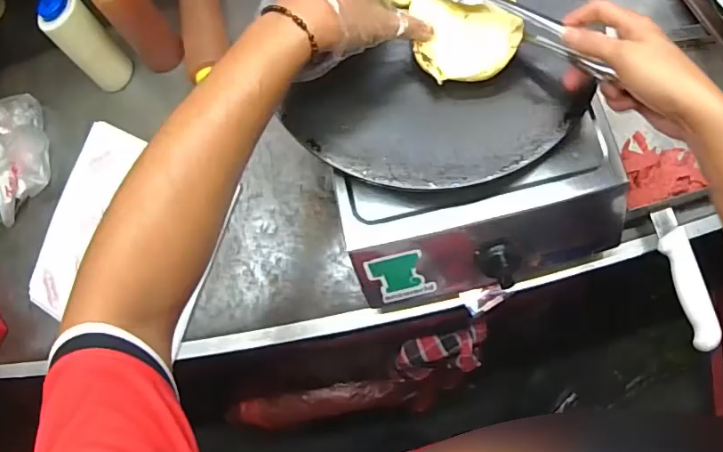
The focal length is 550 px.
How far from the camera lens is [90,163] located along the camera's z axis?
0.711 m

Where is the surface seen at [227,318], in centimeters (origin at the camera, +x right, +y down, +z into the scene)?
(-15.8, 10.9, 62.1)

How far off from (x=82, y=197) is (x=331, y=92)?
0.411m

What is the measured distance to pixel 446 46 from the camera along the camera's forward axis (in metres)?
0.462

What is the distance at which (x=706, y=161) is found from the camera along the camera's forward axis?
335 mm

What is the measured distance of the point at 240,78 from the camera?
37.3cm

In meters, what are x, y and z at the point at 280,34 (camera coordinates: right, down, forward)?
(-0.063, -0.138, 0.383)

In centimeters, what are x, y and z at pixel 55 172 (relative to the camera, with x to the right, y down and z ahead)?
(-44.5, -6.2, 69.7)

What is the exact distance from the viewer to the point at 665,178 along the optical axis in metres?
0.527

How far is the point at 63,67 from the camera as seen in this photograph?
2.497 feet

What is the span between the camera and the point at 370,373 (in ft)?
3.848

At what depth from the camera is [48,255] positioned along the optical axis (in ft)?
2.200

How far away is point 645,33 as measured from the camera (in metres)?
0.348
